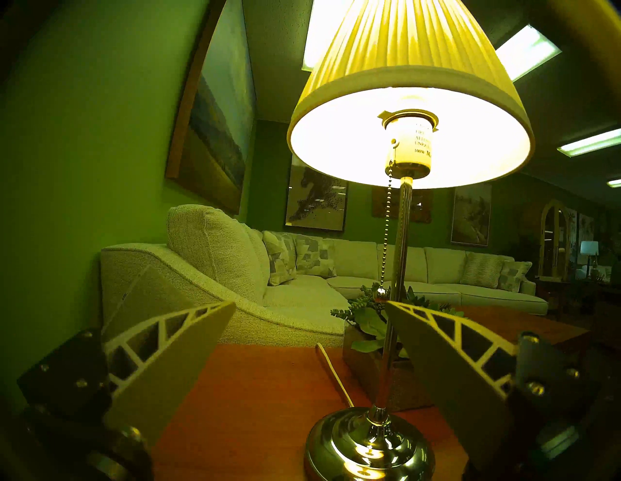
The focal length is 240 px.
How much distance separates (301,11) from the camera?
1.360 metres

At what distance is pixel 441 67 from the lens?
0.116 meters

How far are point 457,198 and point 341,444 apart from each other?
3.727 metres

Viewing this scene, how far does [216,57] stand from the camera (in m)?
0.985

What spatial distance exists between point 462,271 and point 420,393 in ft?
9.985

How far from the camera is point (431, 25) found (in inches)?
5.04

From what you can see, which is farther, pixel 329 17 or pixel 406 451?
pixel 329 17

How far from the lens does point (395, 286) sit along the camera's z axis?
23.0 cm

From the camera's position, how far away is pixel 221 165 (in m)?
1.395

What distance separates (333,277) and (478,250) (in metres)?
2.369

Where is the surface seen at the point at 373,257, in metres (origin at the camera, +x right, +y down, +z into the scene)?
(0.741, 0.213, 2.691)

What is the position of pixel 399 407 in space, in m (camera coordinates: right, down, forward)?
(0.139, 0.258, 0.329)

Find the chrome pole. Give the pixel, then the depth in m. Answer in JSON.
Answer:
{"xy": [400, 245], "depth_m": 0.229}

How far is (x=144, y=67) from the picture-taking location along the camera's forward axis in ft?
1.879

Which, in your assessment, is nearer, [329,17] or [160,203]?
[160,203]

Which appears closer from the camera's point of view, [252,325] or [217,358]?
[217,358]

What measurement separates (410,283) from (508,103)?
2.794 m

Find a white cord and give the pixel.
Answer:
(336, 377)

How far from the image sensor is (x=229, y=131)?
146.4 cm
